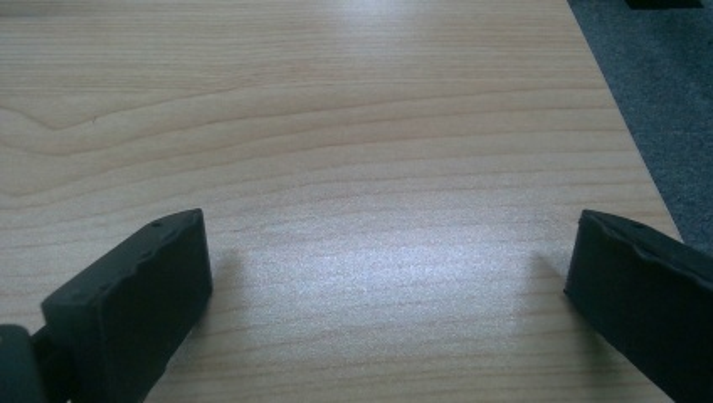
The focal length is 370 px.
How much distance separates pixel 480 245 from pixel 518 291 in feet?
0.055

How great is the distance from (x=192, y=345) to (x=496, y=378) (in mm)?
79

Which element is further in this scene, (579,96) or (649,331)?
(579,96)

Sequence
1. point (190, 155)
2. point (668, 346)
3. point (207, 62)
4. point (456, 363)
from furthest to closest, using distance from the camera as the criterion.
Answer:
point (207, 62), point (190, 155), point (456, 363), point (668, 346)

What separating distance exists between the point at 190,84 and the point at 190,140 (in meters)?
0.027

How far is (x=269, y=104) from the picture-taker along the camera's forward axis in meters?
0.136

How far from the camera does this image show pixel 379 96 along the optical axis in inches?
5.43

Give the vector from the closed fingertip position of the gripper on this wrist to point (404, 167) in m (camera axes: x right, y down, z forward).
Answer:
(0.008, -0.020, 0.012)

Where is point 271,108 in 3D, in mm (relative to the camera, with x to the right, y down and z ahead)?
(-31, -35, 135)

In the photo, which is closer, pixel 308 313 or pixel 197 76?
pixel 308 313

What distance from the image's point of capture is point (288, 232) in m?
0.113

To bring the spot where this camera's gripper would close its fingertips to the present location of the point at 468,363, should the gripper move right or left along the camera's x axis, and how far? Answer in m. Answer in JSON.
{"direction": "right", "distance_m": 0.021}

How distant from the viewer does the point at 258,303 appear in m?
0.103

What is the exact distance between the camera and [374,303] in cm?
10.3

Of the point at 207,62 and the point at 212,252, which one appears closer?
the point at 212,252

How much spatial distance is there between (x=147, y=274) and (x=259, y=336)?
4.5 cm

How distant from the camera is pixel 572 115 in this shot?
0.134 meters

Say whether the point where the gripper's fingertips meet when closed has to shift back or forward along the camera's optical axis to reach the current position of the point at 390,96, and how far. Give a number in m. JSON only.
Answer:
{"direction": "forward", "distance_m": 0.026}

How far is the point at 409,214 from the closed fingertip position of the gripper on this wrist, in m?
0.010

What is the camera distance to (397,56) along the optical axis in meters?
0.148

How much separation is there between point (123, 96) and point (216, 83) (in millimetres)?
35

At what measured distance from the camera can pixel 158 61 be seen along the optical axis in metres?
0.147

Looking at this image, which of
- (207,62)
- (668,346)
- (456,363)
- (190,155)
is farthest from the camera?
(207,62)

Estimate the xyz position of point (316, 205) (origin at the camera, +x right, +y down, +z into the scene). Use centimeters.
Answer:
(-1.2, 0.1, 11.7)

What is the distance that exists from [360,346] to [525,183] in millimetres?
75

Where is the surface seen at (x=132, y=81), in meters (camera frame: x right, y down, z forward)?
(-0.087, -0.047, 0.142)

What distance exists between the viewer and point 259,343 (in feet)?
0.323
